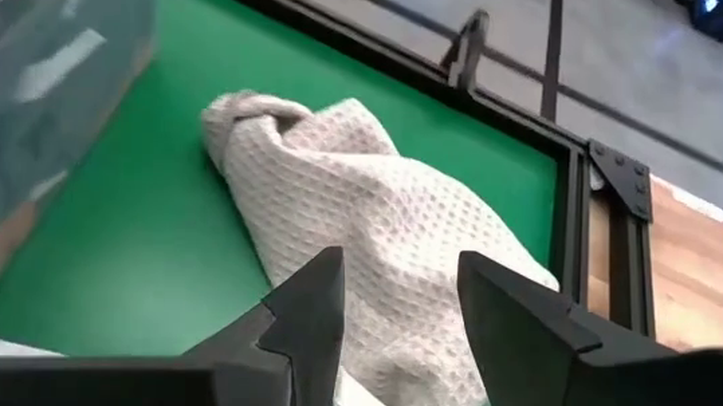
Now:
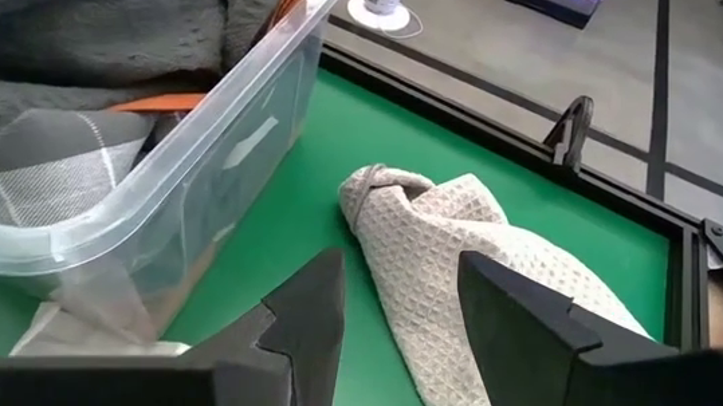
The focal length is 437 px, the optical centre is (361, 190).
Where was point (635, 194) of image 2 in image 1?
[528, 117]
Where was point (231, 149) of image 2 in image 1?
[17, 74]
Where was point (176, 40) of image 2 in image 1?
out of view
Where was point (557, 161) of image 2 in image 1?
[451, 83]
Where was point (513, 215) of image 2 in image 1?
[401, 143]
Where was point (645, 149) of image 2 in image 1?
[540, 71]
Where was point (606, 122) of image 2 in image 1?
[502, 42]
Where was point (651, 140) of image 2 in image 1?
[546, 63]
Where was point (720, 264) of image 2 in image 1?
[601, 183]
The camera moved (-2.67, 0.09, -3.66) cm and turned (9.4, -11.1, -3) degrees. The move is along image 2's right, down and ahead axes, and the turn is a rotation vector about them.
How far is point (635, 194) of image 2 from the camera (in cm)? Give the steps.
Same point in image 1: (528, 117)
Lens distortion: small
With the camera's turn undone = (528, 117) rotated by (-9.4, 11.1, 3) degrees = (633, 198)
Parallax in y = 198 - 194 = 4 px, too small to triangulate
Estimated depth: about 37.5 cm
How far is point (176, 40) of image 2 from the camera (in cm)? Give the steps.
Same point in image 1: out of view, so can't triangulate
Estimated depth: about 18.9 cm
